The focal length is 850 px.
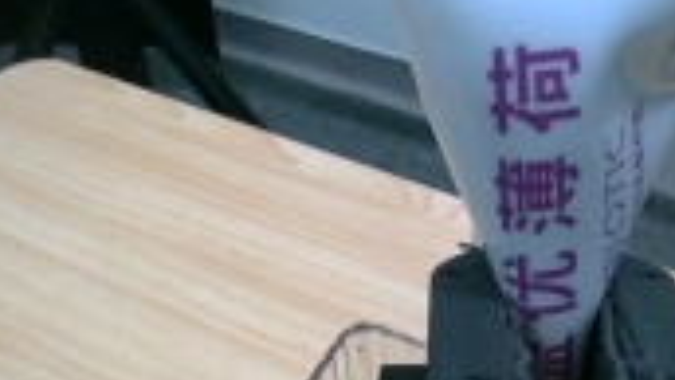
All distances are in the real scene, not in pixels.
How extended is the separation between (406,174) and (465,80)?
1412 millimetres

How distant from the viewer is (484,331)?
0.275 ft

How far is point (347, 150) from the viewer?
155.0cm

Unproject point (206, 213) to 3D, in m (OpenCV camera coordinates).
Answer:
(-0.065, 0.013, 0.448)

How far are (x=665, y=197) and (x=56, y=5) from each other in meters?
1.048

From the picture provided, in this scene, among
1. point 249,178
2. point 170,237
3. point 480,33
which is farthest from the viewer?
point 249,178

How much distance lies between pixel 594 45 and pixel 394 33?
5.140 feet

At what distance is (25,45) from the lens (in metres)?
1.490

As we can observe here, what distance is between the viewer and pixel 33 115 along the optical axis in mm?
530

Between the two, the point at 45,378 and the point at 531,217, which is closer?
the point at 531,217

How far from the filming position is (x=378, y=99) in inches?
65.91

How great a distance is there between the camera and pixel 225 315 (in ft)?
1.278

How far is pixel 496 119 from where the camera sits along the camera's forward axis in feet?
0.253

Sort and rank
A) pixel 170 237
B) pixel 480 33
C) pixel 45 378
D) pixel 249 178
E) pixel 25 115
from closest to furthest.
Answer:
pixel 480 33 → pixel 45 378 → pixel 170 237 → pixel 249 178 → pixel 25 115

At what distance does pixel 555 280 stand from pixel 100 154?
437mm

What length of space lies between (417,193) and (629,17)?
14.99 inches

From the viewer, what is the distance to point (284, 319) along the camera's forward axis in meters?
0.385

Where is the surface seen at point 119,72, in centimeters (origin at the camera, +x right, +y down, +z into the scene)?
(-36.9, -20.0, 157.8)

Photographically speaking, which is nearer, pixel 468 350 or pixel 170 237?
pixel 468 350

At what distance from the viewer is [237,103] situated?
4.993 feet

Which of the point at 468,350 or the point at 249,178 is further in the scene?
the point at 249,178

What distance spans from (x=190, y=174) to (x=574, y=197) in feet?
1.339

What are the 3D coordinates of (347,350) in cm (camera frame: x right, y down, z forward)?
(0.3, 4.1, 21.8)
